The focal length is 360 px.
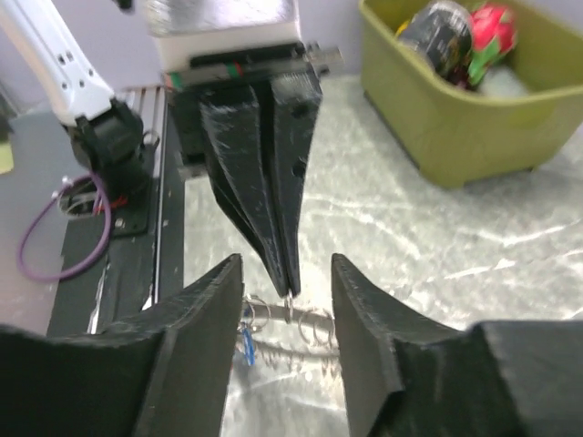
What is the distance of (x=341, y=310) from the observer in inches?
4.25

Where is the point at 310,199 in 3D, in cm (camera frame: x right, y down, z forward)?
(1.8, -2.6, 54.7)

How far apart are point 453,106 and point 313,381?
36.4 cm

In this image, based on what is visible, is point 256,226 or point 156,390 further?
point 256,226

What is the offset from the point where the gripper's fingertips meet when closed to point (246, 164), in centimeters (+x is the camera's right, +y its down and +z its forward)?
(-1.9, -4.3, 1.6)

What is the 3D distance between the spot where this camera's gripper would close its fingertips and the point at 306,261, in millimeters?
331

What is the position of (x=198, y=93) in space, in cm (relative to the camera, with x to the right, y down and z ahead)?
(-4.0, -4.9, 14.1)

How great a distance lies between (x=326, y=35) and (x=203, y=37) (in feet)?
2.235

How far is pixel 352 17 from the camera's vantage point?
72.1 centimetres

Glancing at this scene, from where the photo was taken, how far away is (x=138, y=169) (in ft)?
1.749

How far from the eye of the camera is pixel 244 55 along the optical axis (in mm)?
148

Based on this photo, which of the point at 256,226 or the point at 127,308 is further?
the point at 127,308

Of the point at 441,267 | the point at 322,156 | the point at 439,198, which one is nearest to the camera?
the point at 441,267

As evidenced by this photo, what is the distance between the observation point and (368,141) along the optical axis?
2.079 ft

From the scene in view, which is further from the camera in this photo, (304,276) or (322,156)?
(322,156)

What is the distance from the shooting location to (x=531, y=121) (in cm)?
45.5

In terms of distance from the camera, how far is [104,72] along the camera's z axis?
71.1cm

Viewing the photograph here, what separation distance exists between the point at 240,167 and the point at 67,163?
1.873 ft

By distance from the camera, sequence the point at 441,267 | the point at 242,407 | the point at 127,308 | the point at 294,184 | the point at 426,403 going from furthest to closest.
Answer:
the point at 441,267, the point at 127,308, the point at 242,407, the point at 294,184, the point at 426,403

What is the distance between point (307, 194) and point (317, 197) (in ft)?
0.053

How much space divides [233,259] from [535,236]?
51.1 cm

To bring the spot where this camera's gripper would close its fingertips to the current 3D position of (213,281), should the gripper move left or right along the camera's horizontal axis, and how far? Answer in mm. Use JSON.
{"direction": "left", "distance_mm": 20}

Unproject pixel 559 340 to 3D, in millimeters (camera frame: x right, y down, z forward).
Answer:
(24, 11, 33)

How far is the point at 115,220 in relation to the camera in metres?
0.515

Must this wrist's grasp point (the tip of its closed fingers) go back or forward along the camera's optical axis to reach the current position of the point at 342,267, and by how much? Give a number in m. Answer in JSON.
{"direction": "back", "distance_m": 0.026}

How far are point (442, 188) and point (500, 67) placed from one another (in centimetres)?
26.1

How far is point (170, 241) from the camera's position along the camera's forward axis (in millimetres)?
503
